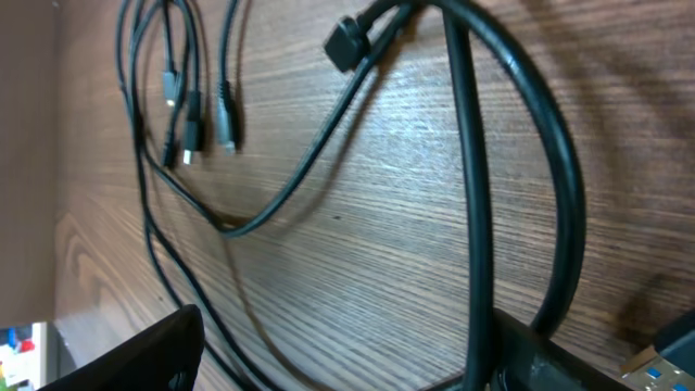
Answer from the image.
Hauling the black plug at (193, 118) over to the black connector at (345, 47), which side of the black plug is the leading side, left or right?
Answer: right
Is the sign of range_to(the black plug) minus range_to(the black connector) positive or negative?
Answer: positive
Laying a cloth over one half of the frame, left or right, which half leaves the black plug covered?
Answer: left
